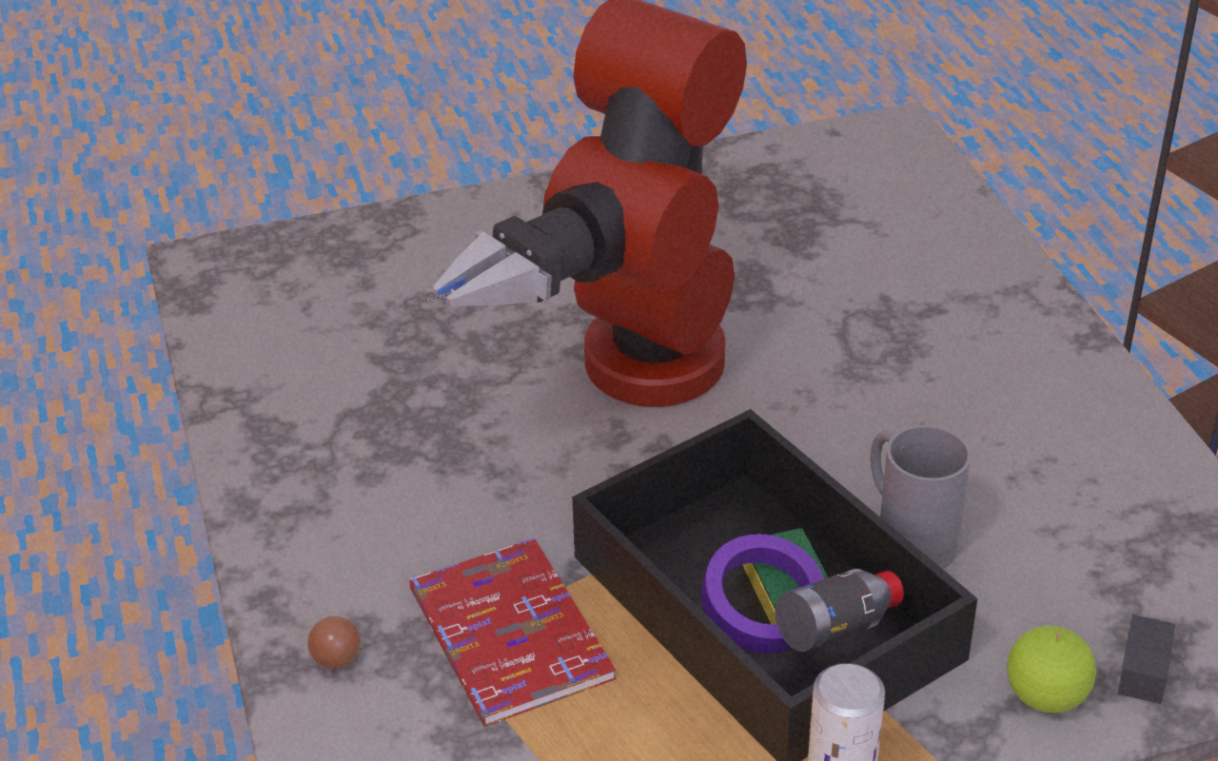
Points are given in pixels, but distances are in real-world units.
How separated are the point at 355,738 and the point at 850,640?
427 millimetres

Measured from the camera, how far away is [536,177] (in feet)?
7.263

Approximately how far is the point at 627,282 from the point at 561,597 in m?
0.328

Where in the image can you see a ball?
(334,642)

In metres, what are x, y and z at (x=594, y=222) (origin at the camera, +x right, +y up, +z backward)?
(-0.013, 0.135, -1.640)

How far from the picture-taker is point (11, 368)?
3181 mm

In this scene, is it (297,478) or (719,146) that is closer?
(297,478)

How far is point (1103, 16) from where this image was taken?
13.191 ft

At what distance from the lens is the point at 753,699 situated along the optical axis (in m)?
1.544

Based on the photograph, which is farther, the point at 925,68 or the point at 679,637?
the point at 925,68

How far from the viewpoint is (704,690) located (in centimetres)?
161.1

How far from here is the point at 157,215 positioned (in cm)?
351.8

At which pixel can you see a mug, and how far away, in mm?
[923, 498], 1656 mm

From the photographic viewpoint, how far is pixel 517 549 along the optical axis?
172.8cm

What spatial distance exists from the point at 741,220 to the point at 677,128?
456 mm

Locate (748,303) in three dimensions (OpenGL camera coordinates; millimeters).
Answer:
(147, 81, -2022)

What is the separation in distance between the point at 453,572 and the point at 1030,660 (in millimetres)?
506

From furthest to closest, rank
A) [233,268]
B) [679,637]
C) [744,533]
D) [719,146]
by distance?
[719,146] → [233,268] → [744,533] → [679,637]

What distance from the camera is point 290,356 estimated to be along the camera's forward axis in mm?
1968
